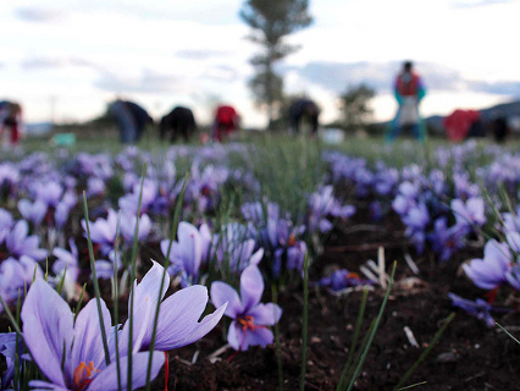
To grasp the purple crocus flower at x=170, y=314, what opening width is needed? Measure in cm.
around 4.2 centimeters
Looking at this photo, what's the depth of the purple crocus flower at x=170, y=314? Measure in cm.
around 25.5 centimeters
